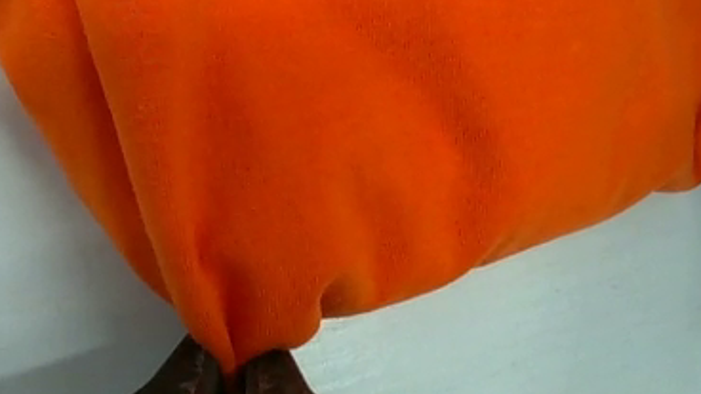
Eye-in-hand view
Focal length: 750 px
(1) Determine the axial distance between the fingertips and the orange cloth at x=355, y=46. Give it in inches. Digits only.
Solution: 1.2
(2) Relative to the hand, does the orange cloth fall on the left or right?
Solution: right
